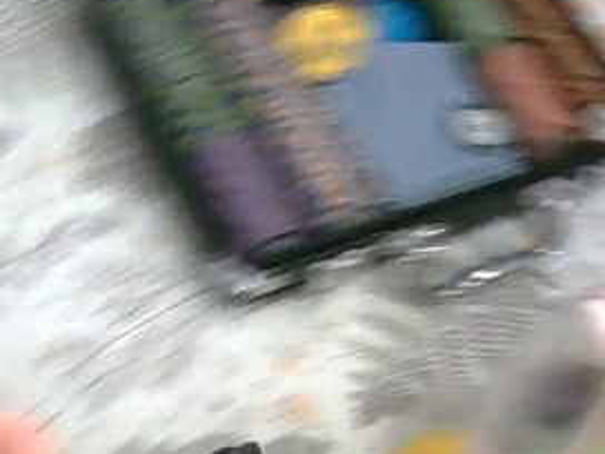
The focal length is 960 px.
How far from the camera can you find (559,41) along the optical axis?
617 millimetres

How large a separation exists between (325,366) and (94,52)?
0.211 meters

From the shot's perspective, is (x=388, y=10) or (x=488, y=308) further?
(x=388, y=10)

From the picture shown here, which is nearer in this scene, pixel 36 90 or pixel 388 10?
pixel 36 90

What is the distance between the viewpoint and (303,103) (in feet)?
1.814

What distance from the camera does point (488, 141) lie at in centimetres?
57.8

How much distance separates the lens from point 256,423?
0.493 meters

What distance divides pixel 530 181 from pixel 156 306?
0.218m

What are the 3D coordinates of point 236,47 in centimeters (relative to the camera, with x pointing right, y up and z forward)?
(-3.2, 9.7, 57.1)

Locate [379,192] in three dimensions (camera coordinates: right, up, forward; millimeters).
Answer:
(43, 19, 541)

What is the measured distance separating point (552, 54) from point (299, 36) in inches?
6.19

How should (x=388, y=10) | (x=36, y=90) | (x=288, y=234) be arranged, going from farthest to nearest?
1. (x=388, y=10)
2. (x=36, y=90)
3. (x=288, y=234)

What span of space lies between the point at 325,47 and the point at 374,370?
0.668 ft

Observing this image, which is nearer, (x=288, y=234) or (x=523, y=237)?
(x=288, y=234)

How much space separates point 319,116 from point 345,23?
92 millimetres

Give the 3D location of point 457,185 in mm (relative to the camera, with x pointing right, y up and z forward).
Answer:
(89, 24, 558)

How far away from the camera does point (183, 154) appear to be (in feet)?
1.763

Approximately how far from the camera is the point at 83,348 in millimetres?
506

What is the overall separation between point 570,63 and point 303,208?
0.214 metres

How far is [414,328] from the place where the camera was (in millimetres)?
533

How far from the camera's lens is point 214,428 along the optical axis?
0.490 meters

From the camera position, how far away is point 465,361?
0.525 meters

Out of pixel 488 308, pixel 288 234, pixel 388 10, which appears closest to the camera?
pixel 288 234
